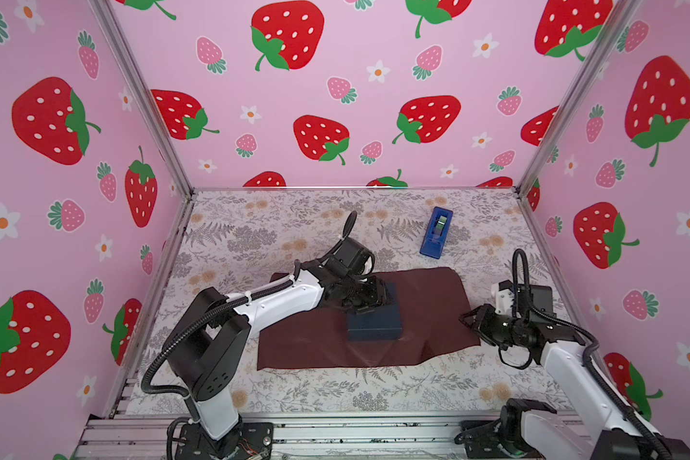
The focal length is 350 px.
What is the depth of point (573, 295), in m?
1.032
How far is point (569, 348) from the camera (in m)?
0.577
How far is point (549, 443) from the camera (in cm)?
56.7
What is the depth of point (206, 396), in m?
0.482
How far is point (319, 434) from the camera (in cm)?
77.2
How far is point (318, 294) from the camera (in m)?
0.618
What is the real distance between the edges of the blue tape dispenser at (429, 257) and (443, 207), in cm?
16.5
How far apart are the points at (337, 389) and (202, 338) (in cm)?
44.7
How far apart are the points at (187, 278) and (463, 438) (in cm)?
80.9
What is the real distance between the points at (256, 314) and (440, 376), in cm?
55.4
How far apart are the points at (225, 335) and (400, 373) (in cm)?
53.4
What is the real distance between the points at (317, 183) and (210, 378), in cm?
87.6
